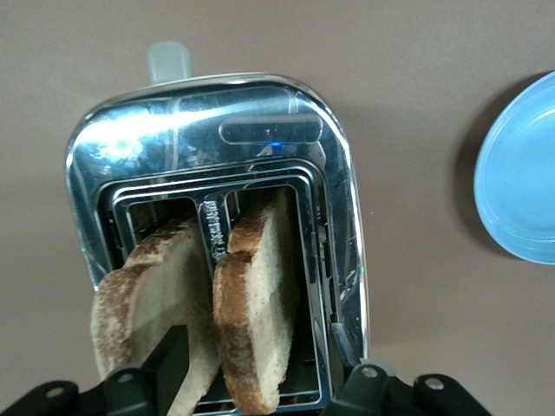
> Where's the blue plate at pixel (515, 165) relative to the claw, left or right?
Right, I think.
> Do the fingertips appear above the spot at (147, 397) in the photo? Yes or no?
Yes.
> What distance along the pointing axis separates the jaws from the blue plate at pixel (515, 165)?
Still 177 millimeters.
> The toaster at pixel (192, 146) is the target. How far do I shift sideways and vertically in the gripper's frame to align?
Move the gripper 32 millimeters left and 93 millimeters up.
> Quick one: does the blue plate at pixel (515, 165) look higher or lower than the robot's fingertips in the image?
The blue plate at pixel (515, 165) is higher in the image.
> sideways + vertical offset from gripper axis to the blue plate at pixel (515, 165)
You'd move 245 millimeters right and 93 millimeters up.
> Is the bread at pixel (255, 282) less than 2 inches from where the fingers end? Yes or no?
Yes.
